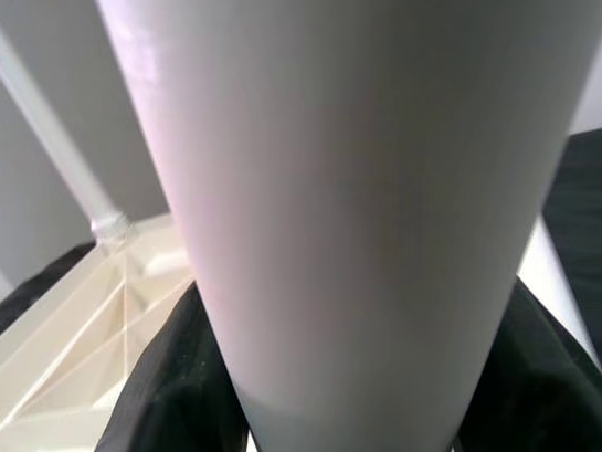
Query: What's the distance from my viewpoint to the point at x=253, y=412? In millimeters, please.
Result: approximately 63 mm
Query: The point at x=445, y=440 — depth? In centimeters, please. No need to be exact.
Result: approximately 6 cm
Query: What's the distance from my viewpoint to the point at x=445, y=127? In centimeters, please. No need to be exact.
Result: approximately 4 cm
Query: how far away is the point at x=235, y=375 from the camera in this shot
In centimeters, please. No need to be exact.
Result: approximately 6 cm
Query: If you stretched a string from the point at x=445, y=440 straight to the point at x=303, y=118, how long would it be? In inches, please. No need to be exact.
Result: approximately 2 in
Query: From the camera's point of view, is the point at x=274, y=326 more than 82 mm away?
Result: no
